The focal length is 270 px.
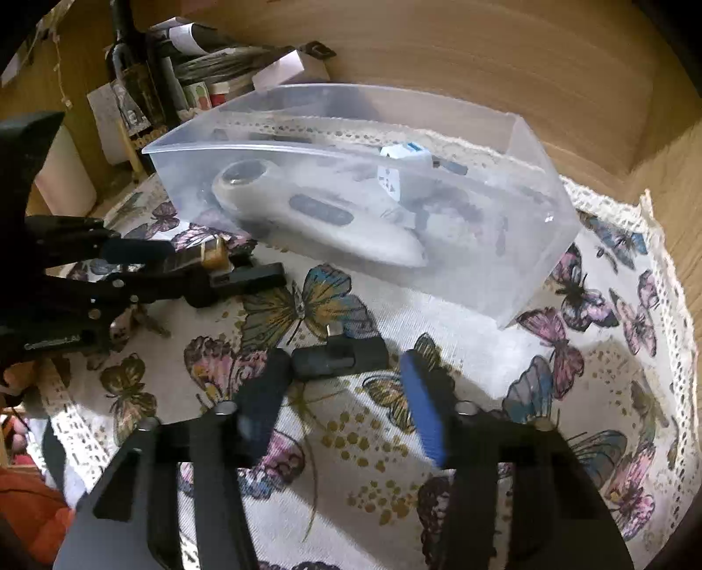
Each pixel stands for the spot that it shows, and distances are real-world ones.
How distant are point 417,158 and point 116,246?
8.21 inches

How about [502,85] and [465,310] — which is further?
[502,85]

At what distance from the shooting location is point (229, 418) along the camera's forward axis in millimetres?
70

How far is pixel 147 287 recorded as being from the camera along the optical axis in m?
0.121

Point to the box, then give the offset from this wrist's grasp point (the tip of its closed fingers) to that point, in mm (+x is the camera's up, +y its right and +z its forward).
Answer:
[518, 272], offset (45, 75, -28)

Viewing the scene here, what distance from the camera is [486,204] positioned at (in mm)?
85

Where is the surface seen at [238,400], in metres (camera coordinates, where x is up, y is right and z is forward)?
(-0.037, -0.035, 0.080)

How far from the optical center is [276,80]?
238 mm

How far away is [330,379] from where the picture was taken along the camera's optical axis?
0.118 meters

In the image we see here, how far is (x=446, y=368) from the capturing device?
0.388ft

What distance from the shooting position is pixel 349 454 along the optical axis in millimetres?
98

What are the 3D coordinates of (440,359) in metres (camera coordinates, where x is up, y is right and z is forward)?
(-0.033, 0.046, 0.121)

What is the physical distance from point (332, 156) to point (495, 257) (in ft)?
0.259

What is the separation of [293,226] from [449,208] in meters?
0.085

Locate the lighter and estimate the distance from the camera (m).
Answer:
[206, 259], 0.138 m

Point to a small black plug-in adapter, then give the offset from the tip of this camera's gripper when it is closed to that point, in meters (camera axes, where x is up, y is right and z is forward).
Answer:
[340, 358], offset (0.007, -0.002, -0.013)

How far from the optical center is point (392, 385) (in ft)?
0.378

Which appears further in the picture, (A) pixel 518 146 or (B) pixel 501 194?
(A) pixel 518 146

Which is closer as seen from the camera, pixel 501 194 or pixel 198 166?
pixel 501 194

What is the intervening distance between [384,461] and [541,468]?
2.59 inches
